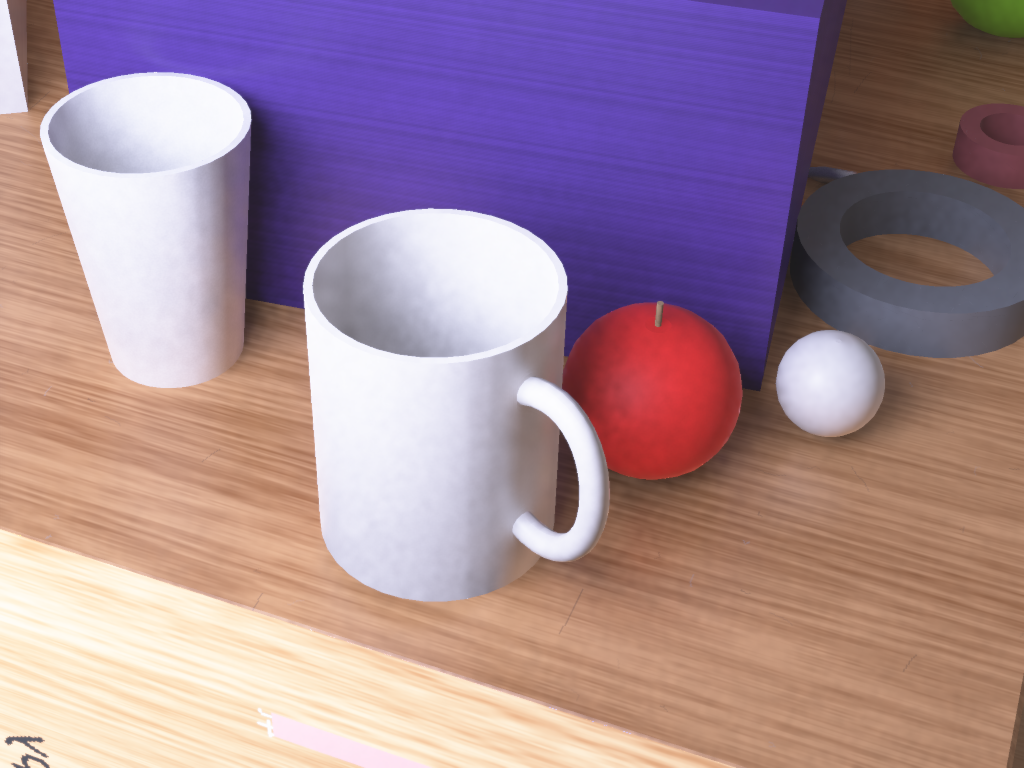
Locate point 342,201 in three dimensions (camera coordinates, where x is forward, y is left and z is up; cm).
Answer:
(65.9, 7.0, 7.6)

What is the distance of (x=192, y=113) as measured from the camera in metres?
0.65

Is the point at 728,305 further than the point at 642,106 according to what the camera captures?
Yes

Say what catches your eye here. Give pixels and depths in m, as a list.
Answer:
- ball (830,383): 0.615 m

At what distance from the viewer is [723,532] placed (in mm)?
600

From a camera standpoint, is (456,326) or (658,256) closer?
(456,326)

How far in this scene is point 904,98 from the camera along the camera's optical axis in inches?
33.87

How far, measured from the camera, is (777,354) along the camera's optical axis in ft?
2.25

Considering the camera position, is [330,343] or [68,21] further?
[68,21]

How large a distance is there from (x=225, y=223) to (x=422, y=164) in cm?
8.3

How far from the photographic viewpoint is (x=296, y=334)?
687 mm

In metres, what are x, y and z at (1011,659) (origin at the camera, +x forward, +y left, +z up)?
(0.555, -0.174, -0.096)

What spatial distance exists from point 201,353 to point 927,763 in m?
0.32

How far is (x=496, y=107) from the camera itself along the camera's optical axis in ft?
2.01

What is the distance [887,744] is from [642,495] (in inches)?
5.45

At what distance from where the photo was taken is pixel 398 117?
627 millimetres

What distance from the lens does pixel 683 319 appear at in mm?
598

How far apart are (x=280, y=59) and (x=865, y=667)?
0.32 metres
